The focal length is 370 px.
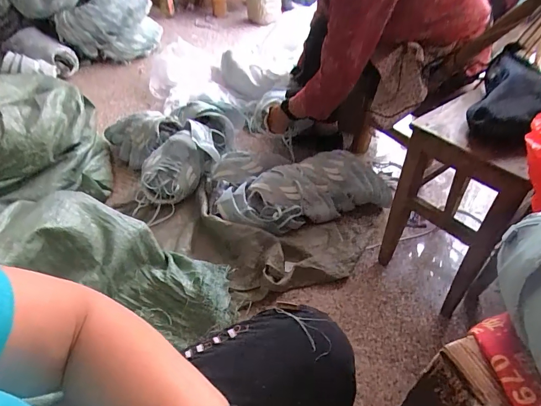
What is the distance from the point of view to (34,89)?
3.972 feet

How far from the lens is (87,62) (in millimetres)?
1855

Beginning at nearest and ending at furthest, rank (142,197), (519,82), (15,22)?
(519,82)
(142,197)
(15,22)

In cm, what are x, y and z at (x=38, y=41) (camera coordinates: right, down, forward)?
(-108.6, -75.8, 178.6)

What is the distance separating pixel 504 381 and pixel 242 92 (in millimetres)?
1487

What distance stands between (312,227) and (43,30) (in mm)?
1650

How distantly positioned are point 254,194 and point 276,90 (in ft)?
1.320

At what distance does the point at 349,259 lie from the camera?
96.5 centimetres

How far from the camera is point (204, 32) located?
229.8 cm

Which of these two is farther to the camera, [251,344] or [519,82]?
[519,82]

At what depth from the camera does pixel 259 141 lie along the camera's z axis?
4.804ft

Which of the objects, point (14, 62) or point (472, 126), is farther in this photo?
point (14, 62)

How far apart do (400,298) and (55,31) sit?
6.177 feet

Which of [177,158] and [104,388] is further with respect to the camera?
[177,158]

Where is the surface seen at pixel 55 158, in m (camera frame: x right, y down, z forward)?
(-0.650, -0.134, 1.143)

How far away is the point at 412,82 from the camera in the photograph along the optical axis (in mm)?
941

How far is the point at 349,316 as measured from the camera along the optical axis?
87.5 centimetres

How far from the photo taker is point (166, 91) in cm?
171.4

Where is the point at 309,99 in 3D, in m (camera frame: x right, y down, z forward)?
(0.105, -0.276, 1.001)

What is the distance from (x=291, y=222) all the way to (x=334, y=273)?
7.53 inches

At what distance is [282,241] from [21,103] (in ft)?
2.879

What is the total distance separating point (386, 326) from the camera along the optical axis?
2.825 feet

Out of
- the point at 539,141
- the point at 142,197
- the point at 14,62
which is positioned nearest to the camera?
the point at 539,141
